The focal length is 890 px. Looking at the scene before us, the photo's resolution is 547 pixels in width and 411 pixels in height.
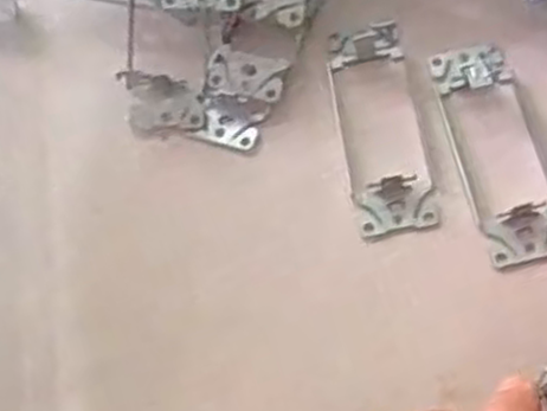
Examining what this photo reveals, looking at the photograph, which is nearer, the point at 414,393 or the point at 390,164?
the point at 414,393

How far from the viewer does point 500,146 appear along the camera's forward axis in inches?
14.70

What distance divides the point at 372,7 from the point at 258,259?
0.13 meters

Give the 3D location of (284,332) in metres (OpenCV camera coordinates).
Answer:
(0.005, 0.051, 0.360)

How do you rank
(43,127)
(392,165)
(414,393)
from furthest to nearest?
(43,127) → (392,165) → (414,393)

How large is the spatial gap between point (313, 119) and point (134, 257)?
0.10 meters

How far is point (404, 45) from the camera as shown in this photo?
40.3 centimetres

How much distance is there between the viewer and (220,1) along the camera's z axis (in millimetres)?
384

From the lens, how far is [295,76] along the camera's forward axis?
1.313 ft

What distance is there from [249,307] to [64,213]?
91 millimetres

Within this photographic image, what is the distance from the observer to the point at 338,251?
36.7cm

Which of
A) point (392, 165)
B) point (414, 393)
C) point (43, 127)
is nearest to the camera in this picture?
point (414, 393)

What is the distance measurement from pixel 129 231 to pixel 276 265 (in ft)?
0.22

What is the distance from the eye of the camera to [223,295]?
0.37m

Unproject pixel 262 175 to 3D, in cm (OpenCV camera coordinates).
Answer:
(-0.5, -1.3, 38.9)

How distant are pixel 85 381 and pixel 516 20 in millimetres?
242

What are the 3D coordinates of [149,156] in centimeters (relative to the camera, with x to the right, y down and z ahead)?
(-5.4, -2.2, 40.2)

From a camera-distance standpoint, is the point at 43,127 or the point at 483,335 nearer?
the point at 483,335

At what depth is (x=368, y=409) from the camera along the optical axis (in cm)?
33.8

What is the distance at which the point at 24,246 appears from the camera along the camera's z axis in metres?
0.39

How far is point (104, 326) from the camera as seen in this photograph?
14.53 inches

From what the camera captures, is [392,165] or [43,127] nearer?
[392,165]

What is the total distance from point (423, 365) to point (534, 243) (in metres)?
0.07
